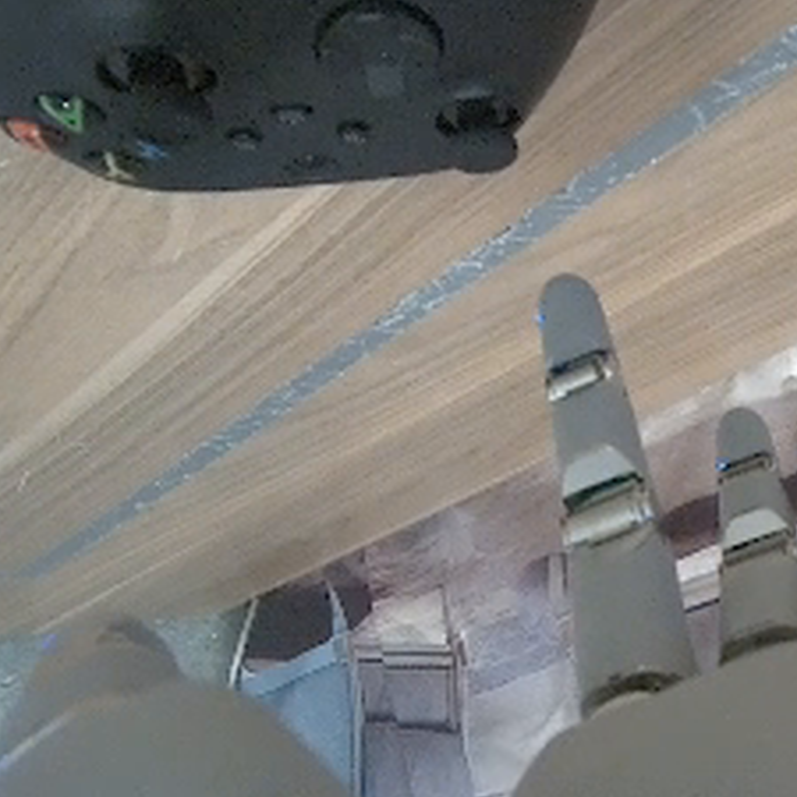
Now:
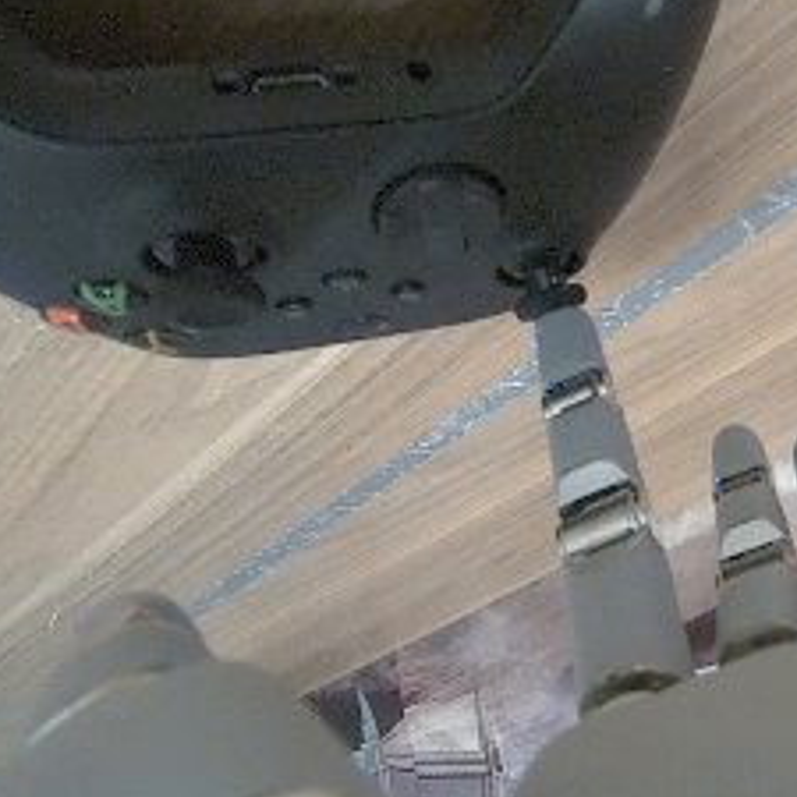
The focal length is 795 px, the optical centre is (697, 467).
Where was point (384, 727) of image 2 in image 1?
[353, 621]
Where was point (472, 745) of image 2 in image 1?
[438, 639]
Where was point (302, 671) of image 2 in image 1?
[273, 561]
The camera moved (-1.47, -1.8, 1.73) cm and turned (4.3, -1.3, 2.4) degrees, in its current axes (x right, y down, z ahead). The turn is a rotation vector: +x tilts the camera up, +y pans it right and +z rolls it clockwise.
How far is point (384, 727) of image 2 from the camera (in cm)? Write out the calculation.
Same point in image 1: (353, 621)
Lens distortion: small, but non-square pixels can throw off triangulation
Estimated depth ≈ 78.5 cm
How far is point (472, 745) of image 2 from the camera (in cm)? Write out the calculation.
Same point in image 1: (438, 639)
Lens distortion: small, but non-square pixels can throw off triangulation
Estimated depth ≈ 70.9 cm
